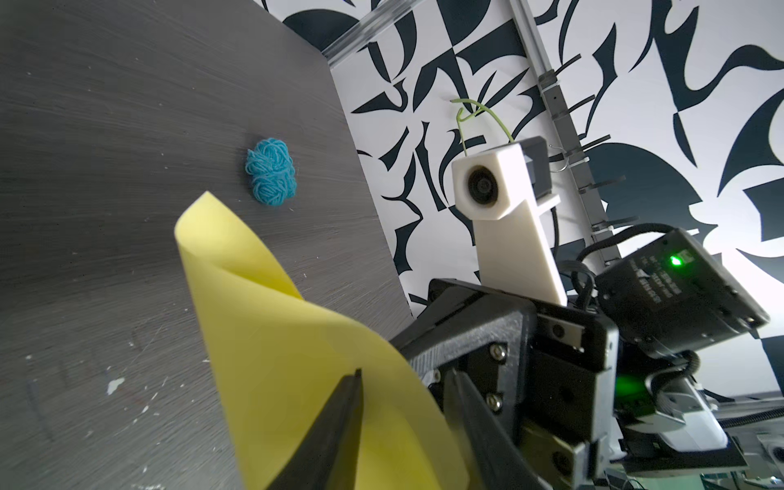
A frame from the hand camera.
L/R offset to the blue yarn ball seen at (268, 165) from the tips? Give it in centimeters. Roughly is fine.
Left: 18 cm.
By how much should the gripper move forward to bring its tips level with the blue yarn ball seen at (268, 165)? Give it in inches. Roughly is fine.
Roughly 12 in.
